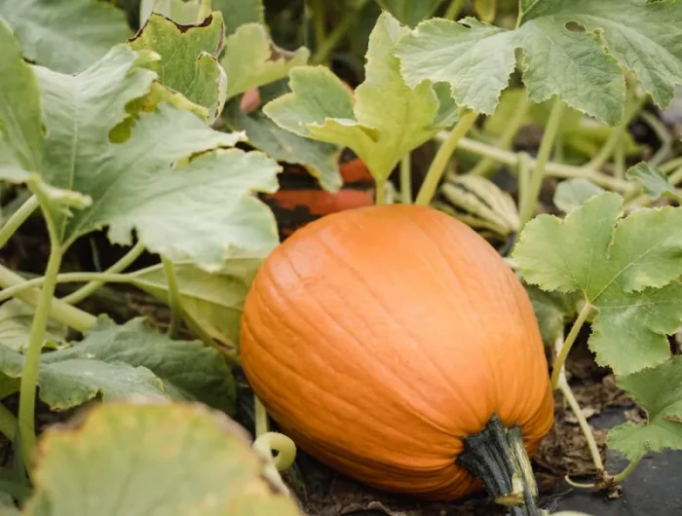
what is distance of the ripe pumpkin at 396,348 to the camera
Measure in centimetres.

97.4

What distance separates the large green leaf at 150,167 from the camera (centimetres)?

87.6

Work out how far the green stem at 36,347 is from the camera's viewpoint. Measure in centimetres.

89.3

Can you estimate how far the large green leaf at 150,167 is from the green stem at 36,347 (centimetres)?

15.4

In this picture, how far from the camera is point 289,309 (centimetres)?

103.0

